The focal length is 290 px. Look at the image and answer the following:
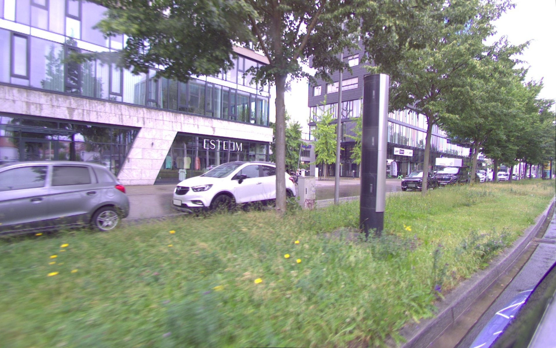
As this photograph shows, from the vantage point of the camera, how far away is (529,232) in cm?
659

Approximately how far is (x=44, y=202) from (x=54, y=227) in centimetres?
50

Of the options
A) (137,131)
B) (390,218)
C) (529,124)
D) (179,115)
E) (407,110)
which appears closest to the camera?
(390,218)

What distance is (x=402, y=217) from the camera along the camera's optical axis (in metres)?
7.65

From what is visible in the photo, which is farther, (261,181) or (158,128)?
(158,128)

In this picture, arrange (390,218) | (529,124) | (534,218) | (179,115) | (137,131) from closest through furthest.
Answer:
(390,218) < (534,218) < (137,131) < (179,115) < (529,124)

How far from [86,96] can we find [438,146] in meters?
58.7

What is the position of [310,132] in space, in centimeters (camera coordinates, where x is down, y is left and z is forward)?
(-568, -568, 4510)

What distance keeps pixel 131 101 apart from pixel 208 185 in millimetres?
12492

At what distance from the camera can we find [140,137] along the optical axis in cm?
1719

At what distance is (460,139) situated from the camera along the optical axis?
30581 mm

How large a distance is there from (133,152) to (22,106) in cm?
530

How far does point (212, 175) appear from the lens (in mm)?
8305

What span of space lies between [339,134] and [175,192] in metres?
5.85

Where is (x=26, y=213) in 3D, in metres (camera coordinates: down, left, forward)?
(0.74, 4.42, 5.13)

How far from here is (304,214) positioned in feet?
23.6

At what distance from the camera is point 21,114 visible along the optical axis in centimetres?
1358

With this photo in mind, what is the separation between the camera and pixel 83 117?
1517cm

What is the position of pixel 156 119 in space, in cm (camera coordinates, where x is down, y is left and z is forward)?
(-307, 732, 1785)

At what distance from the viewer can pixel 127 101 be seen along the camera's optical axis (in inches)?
673

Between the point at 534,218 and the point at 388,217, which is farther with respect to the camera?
the point at 534,218

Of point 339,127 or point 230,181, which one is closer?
point 230,181

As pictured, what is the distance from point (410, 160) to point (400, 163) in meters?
3.72
